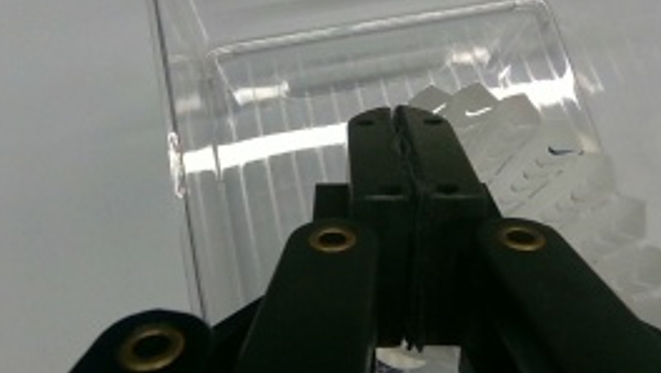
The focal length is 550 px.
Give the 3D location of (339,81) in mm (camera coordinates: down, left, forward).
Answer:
(-44, -4, 225)

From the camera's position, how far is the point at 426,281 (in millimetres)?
87

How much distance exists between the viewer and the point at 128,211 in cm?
21.0

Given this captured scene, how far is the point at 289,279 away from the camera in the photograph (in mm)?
71

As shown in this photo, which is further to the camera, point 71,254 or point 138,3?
point 138,3

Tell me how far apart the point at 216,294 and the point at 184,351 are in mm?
143

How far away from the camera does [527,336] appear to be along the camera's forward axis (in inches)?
2.41

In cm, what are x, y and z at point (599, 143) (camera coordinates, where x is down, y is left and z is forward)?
(-1.8, -11.1, 21.9)

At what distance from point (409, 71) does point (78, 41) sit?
0.454 ft

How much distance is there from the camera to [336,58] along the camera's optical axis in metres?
0.23

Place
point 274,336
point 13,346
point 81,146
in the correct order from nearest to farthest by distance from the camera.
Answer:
point 274,336 → point 13,346 → point 81,146

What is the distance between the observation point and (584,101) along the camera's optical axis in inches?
8.86

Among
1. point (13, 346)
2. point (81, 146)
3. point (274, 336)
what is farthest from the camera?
point (81, 146)

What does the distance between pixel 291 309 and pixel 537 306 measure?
0.03 meters

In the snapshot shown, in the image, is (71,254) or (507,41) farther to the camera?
(507,41)

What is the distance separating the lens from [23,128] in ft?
0.72

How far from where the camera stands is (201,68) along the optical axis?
226 millimetres

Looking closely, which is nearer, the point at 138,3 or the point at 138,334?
the point at 138,334

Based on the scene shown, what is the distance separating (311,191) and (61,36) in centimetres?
12.5

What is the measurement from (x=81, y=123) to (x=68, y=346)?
0.278ft

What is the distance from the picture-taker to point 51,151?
0.22m

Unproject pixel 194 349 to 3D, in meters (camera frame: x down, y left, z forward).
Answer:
(0.018, 0.015, 0.062)

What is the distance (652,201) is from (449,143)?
15.5cm
